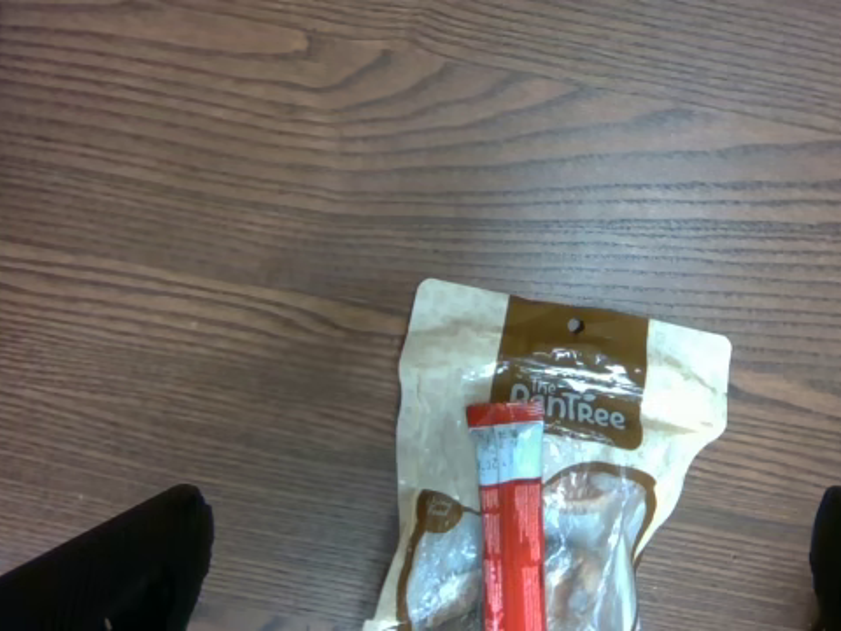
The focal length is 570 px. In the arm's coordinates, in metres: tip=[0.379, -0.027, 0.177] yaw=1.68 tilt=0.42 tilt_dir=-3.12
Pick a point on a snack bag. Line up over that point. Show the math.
Snack bag: at (621, 375)
Spot straight below the gripper: (488, 378)
Gap right in the image ≈ 0.061 m
Gap up in the image ≈ 0.000 m
Image right, in the arm's axes = (cos(yaw), sin(yaw)) = (cos(1.68), sin(1.68)) = (-0.109, 0.994)
Image up, in the arm's axes = (-sin(yaw), cos(yaw)) = (-0.994, -0.109)
Move = gap right × image right + gap up × image up = 0.061 × (-0.109, 0.994) + 0.000 × (-0.994, -0.109) = (-0.007, 0.061) m
New position = tip + move = (0.379, -0.027) + (-0.007, 0.061) = (0.372, 0.034) m
Length of the move = √((-0.007)² + 0.061²) = 0.061 m
Lined up to begin with (within 0.02 m)? 0.061 ≥ 0.02, so no
